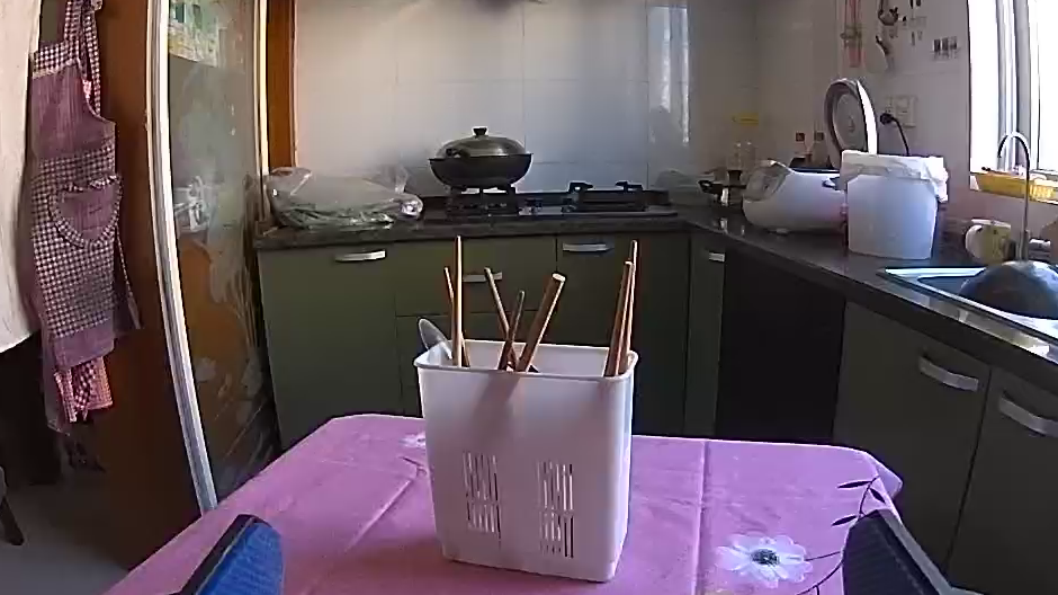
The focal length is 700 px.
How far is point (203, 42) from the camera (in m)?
1.490
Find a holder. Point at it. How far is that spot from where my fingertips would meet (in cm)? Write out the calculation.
Where the fingertips would meet: at (560, 525), depth: about 12.9 cm
Holder: at (528, 470), depth: about 46.2 cm
Ahead = object depth - fingertip depth = 46.2 - 12.9 = 33.3 cm
Right of the fingertips: about -1.9 cm
Down from the fingertips: about 5.5 cm
Distance = sqrt(ahead^2 + right^2 + down^2) = sqrt(33.3^2 + (-1.9)^2 + 5.5^2) = 33.8 cm
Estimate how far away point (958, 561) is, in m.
0.851
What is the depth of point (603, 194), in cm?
223.6
